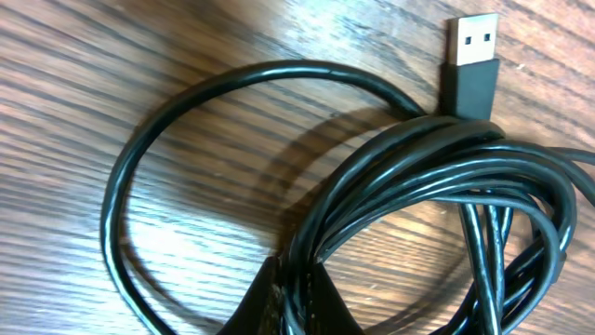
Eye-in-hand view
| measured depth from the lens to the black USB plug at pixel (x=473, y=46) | 8.9 centimetres |
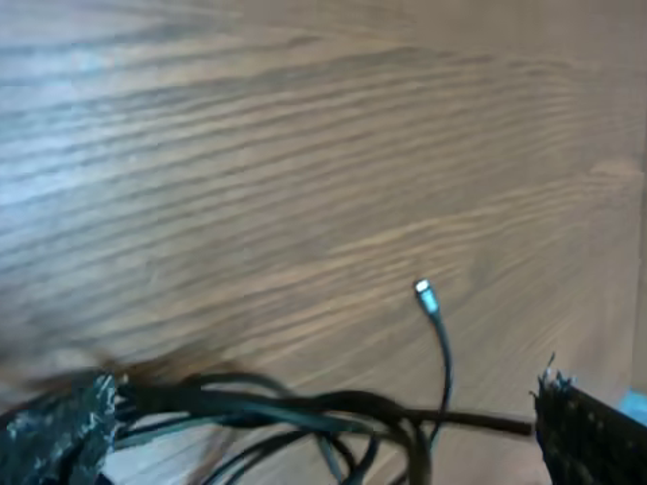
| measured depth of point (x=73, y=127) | 16.7 centimetres |
